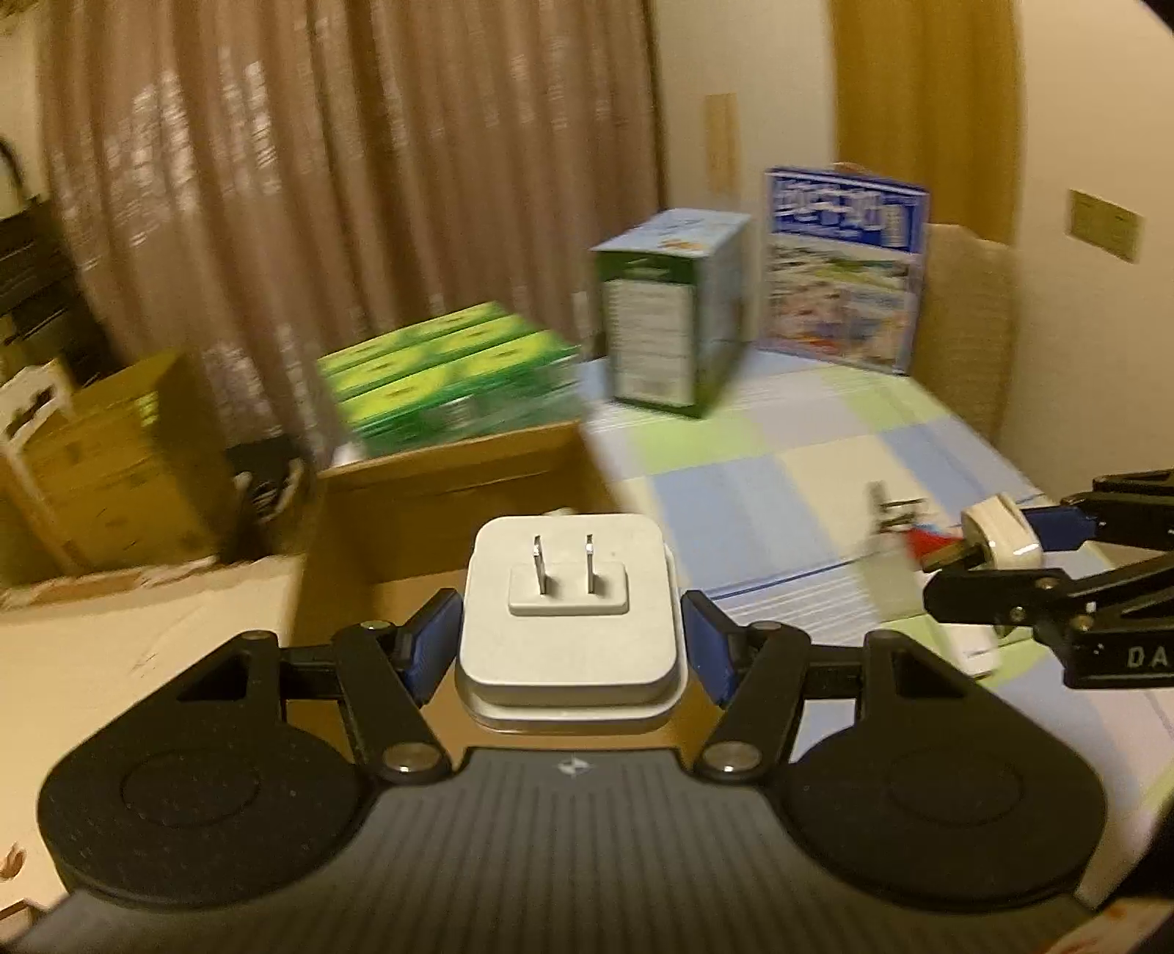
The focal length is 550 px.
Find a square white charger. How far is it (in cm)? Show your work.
Pixel: (552, 654)
Edge pixels: (462, 627), (680, 622)
Size in pixels = √((680 − 462)² + (627 − 622)²) = 218 px
Real size ≈ 5.6 cm
Distance = focal length × real size ÷ size in pixels = 550 × 5.6 ÷ 218 = 14.1 cm
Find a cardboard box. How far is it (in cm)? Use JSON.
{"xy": [670, 276], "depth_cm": 55.9}
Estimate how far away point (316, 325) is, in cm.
147.1
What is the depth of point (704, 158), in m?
1.089
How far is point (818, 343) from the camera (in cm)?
74.1
